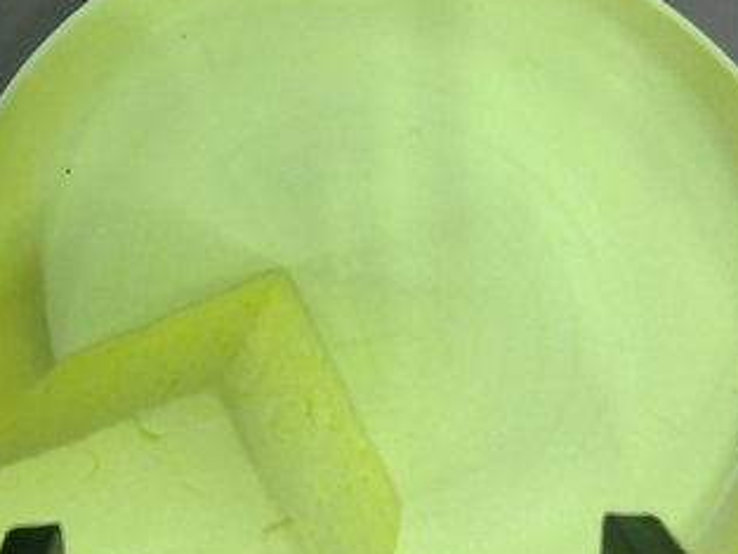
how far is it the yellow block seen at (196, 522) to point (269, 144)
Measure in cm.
I get 8.1 centimetres.
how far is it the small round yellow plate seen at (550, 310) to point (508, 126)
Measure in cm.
I get 4.0 centimetres.
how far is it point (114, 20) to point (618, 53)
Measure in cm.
I get 9.9 centimetres.
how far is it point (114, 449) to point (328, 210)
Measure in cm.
I get 7.2 centimetres.
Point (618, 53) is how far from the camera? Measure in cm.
The depth is 21.1 centimetres.
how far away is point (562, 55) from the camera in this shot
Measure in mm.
214 millimetres, roughly.
